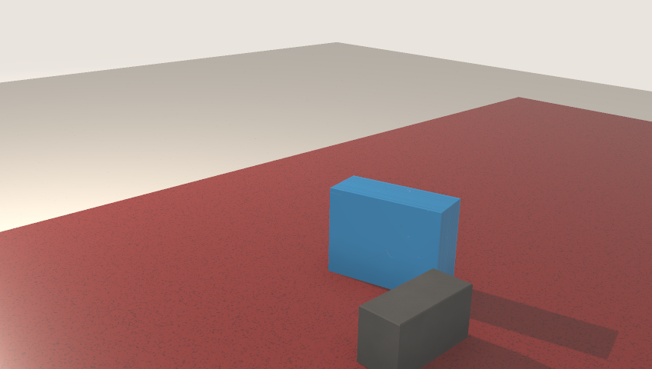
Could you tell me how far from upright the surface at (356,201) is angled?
around 0 deg

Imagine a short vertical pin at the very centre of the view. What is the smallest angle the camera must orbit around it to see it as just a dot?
around 71 deg

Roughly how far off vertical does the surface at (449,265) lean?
around 0 deg

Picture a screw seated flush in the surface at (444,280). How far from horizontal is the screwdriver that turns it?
around 90 deg

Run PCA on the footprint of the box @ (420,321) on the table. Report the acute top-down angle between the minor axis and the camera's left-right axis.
around 45 deg

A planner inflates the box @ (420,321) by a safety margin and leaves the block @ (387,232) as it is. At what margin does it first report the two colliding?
around 31 mm

